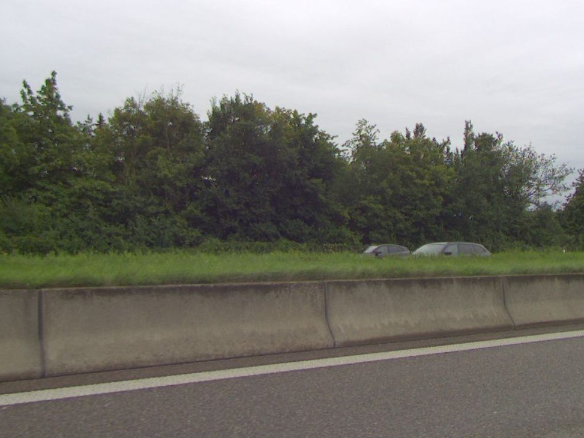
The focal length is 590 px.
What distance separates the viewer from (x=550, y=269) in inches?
411

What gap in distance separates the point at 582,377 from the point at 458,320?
8.88 feet

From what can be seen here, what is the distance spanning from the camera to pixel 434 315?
857 cm

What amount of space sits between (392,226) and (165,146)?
1969 centimetres

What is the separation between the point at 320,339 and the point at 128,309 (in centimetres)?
246

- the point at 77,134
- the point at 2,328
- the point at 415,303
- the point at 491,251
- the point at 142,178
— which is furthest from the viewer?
the point at 142,178

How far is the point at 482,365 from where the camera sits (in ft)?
21.8

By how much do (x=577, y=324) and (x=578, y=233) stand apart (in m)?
61.9

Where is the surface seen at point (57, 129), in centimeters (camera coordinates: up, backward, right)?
(547, -3682, -1485)

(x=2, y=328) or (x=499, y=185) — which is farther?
(x=499, y=185)

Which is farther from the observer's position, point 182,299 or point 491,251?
point 491,251

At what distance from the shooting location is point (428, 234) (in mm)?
52187

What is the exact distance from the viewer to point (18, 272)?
5921mm

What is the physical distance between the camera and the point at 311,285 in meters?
7.65

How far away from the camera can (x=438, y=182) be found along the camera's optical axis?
5195cm

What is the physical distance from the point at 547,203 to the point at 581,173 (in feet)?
58.1

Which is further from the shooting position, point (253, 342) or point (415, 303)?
point (415, 303)

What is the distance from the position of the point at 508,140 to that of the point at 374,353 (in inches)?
2390

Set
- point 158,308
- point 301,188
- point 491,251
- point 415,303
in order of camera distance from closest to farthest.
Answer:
point 158,308 → point 415,303 → point 491,251 → point 301,188

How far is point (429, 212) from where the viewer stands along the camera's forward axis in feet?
171

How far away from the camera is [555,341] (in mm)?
8162

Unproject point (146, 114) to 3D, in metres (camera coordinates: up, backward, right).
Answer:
(6.85, -39.91, -9.94)

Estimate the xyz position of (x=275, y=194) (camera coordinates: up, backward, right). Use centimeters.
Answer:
(196, -4827, -139)
